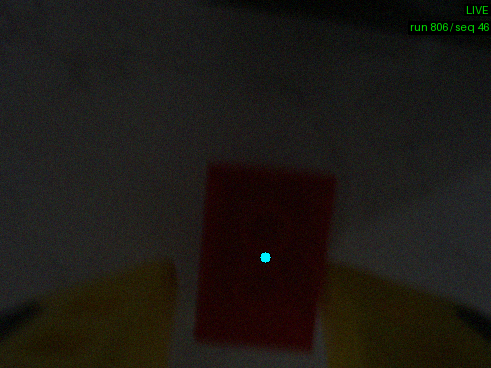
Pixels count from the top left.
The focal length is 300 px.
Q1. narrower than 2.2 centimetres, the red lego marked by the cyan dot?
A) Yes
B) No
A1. B)

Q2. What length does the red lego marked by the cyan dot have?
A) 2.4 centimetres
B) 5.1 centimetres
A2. B)

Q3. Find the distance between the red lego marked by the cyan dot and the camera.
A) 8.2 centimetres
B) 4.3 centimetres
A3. A)

